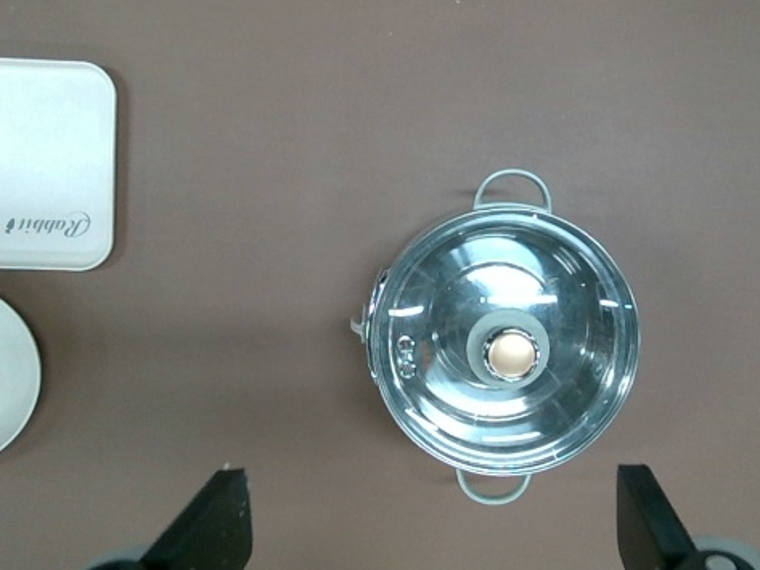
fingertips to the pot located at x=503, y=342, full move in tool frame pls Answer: Right: 0.038 metres, then down: 0.054 metres, then forward: 0.339 metres.
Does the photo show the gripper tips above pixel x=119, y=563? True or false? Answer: True.
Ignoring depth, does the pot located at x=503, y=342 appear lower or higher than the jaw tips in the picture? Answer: Higher.
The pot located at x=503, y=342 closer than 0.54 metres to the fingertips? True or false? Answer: True.
